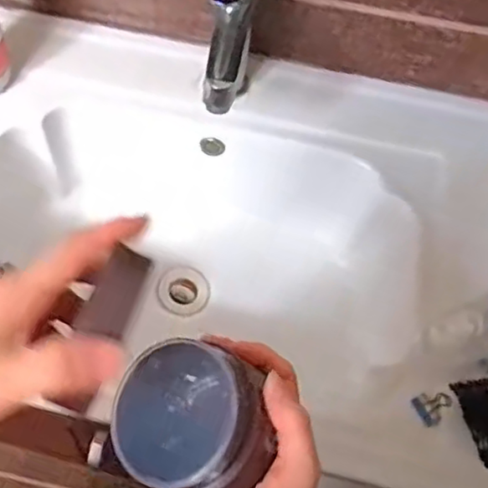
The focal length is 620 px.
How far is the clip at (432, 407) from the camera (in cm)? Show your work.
Edges: (410, 402), (454, 402)
Real span ~ 3.9 cm
Apparent span = 454 - 410 = 44 px
Distance from the camera = focal length * real span / apparent span = 620 * 3.9 / 44 = 55.0 cm
